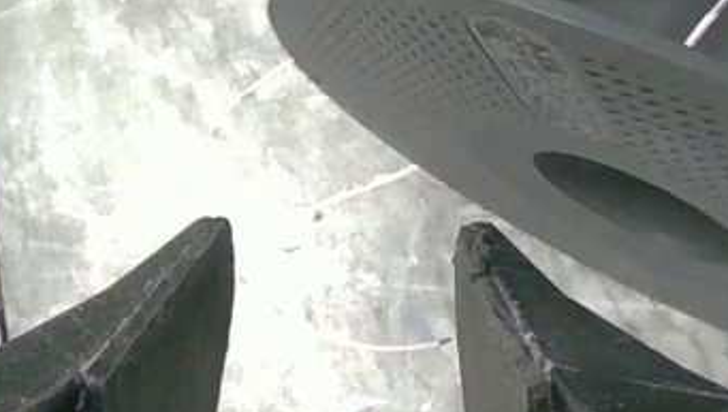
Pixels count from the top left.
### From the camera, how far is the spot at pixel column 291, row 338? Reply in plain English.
352 mm.

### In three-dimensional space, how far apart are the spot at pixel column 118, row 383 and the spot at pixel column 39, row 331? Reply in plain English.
Roughly 17 mm in a straight line.

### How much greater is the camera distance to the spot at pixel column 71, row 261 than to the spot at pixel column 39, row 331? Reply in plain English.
291 mm.

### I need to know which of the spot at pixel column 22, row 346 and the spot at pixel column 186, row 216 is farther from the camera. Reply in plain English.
I think the spot at pixel column 186, row 216.

